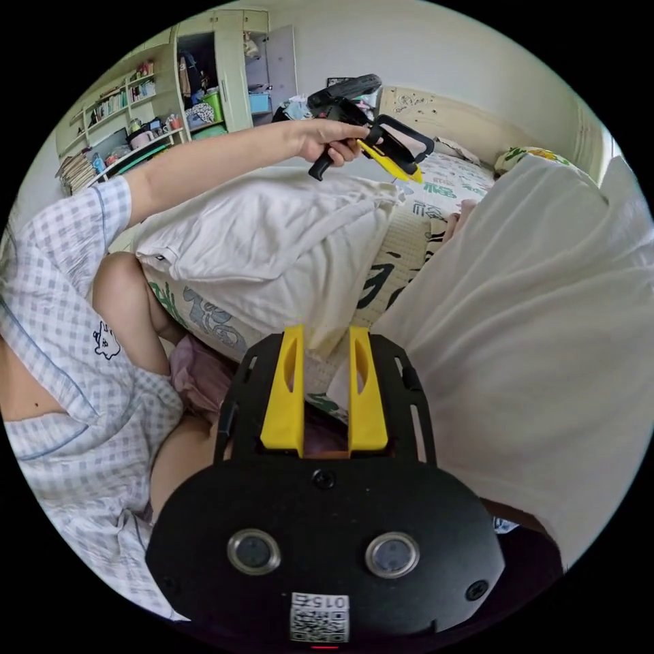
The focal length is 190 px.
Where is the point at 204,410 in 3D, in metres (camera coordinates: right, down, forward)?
(-0.349, 0.223, 0.457)

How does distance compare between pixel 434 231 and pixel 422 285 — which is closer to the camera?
pixel 422 285

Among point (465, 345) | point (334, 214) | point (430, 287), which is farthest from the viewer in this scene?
point (334, 214)

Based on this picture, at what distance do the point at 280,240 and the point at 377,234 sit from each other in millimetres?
159

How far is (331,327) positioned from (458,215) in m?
0.389

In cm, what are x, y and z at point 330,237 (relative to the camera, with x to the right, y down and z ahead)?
(0.5, -14.3, 27.2)

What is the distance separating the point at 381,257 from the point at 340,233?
75mm

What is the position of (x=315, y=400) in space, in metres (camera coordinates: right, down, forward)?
(-0.016, 0.096, 0.261)

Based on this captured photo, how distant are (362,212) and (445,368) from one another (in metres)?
0.299

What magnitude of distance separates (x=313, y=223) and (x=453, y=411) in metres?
0.315

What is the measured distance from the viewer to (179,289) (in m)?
0.311

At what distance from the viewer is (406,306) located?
0.716 ft

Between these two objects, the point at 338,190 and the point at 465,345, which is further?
the point at 338,190

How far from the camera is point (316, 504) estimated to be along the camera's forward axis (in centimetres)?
3.9

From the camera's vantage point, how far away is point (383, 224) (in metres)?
0.309

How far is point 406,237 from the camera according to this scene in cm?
31.4

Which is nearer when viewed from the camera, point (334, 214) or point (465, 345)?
point (465, 345)

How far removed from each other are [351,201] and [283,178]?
7.31 inches

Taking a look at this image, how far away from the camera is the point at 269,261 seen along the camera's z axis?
0.822ft

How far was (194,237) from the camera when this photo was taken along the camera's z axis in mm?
280

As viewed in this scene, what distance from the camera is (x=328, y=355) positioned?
23.4 centimetres

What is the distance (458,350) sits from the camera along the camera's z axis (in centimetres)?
14.5

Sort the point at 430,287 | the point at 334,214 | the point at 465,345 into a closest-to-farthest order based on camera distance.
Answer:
the point at 465,345, the point at 430,287, the point at 334,214
